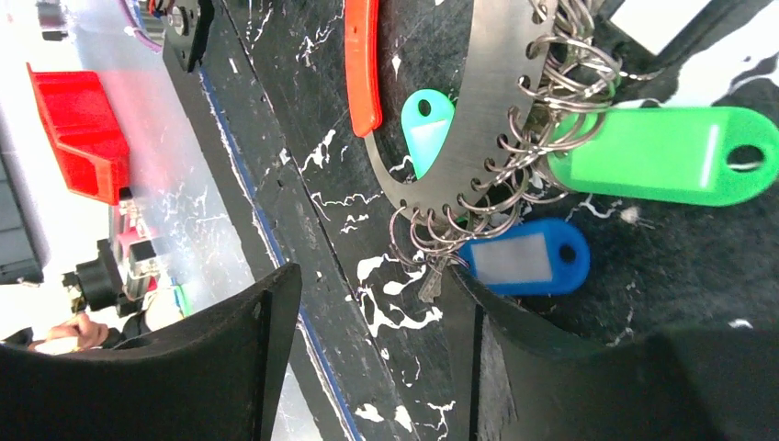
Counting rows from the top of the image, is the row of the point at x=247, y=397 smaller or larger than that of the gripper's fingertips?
Larger.
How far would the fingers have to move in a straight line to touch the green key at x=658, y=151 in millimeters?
About 97 mm.
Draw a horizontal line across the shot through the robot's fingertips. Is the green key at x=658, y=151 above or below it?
Above.
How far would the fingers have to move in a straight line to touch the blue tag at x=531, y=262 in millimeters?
About 58 mm.
